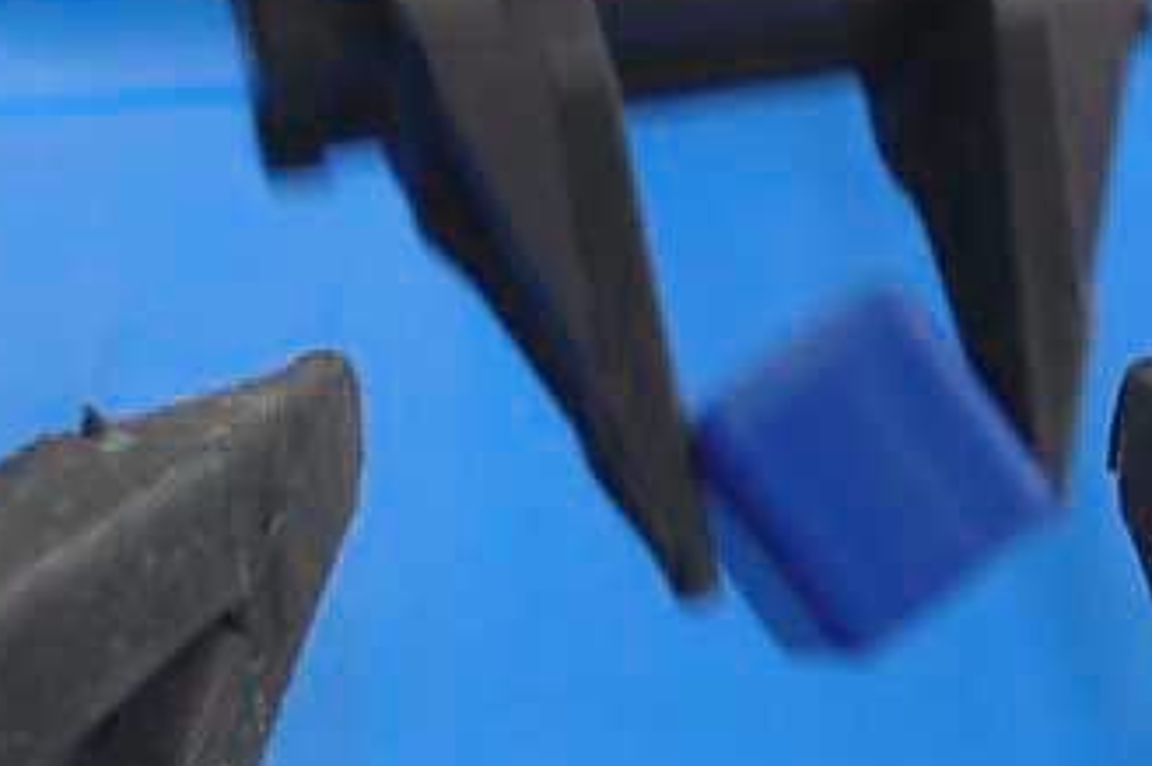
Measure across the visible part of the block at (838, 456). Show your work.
True span ≈ 2.8 cm
Edge pixels: (767, 361), (942, 593)
Span in pixels = √((942 − 767)² + (593 − 361)²) = 291 px
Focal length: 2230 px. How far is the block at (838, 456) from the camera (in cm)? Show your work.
Depth = focal length × true span / span in pixels = 2230 × 2.8 / 291 = 21.5 cm
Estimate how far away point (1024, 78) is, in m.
0.243
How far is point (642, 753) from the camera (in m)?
0.493
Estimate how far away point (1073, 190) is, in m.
0.242
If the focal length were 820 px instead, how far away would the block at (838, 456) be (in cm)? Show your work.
Depth = focal length × true span / span in pixels = 820 × 2.8 / 291 = 7.9 cm
